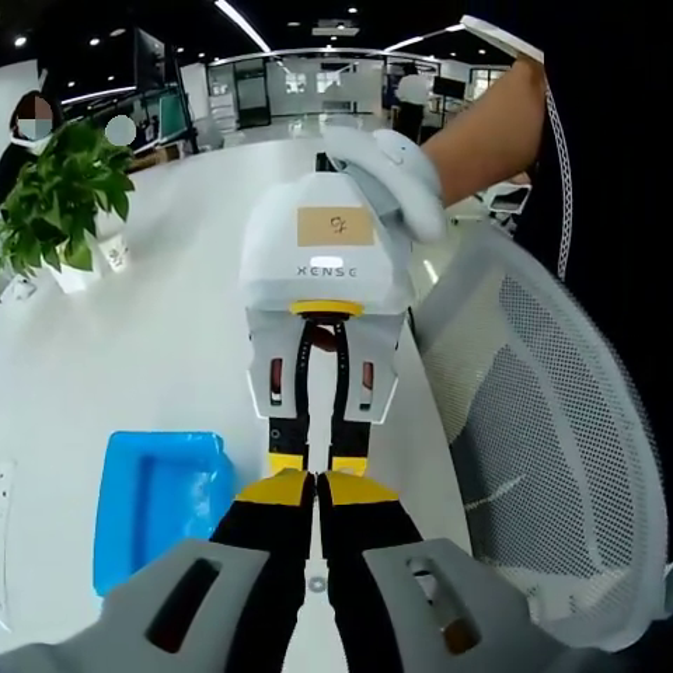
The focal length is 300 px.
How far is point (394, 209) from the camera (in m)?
0.100
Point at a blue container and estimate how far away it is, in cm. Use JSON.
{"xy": [166, 487], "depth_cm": 24.0}
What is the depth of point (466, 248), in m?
0.293
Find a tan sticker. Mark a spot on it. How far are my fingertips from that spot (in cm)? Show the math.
Where the fingertips would meet: at (322, 476), depth ≈ 11.6 cm
Tan sticker: at (323, 225), depth ≈ 9.3 cm
Ahead = object depth - fingertip depth = 9.3 - 11.6 = -2.3 cm
Right of the fingertips ≈ -0.1 cm
Down from the fingertips ≈ -9.6 cm
Straight-line distance = √(ahead² + right² + down²) = √((-2.3)² + (-0.1)² + (-9.6)²) = 9.9 cm
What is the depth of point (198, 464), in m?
0.256
